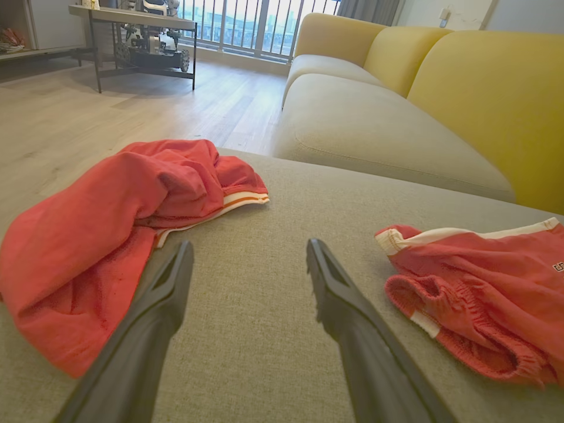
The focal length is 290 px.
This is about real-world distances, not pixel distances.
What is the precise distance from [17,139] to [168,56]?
71.70 inches

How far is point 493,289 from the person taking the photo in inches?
8.81

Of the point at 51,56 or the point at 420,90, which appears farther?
the point at 51,56

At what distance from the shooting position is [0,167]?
0.916 meters

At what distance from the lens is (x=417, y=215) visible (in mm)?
376

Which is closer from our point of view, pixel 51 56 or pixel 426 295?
pixel 426 295

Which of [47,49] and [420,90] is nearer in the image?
[420,90]

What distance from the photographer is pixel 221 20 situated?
3502mm

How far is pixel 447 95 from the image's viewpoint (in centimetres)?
121.1

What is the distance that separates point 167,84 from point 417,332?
248.7cm

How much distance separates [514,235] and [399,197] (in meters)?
0.133

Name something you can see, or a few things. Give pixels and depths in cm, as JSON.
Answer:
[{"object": "garments", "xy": [107, 234], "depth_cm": 18.9}]

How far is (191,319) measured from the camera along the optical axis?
19.6cm

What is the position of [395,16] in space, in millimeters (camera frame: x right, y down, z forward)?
(1184, -2049, 3174)

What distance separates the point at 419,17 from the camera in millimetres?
2515

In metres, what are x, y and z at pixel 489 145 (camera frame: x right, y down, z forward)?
(0.605, -0.192, 0.906)

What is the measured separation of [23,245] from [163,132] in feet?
4.596

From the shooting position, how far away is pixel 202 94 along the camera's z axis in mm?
2166
